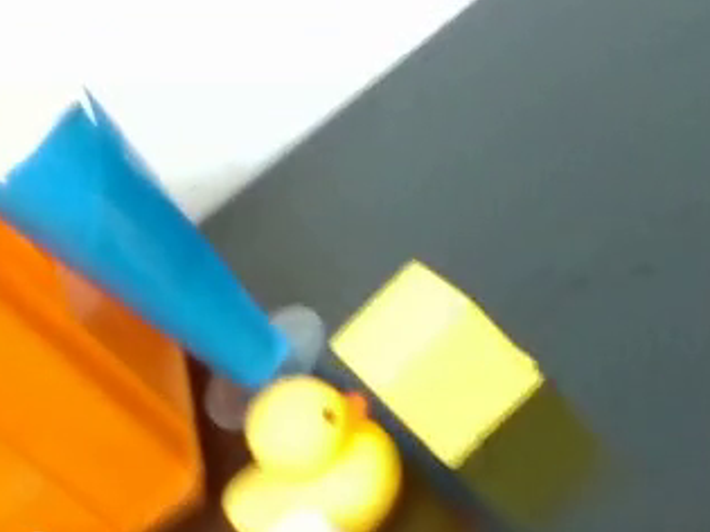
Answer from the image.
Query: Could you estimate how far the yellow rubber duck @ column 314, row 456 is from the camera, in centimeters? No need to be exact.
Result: 38
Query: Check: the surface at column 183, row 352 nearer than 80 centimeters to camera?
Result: yes
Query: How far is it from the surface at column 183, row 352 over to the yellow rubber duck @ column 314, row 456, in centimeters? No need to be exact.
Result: 16
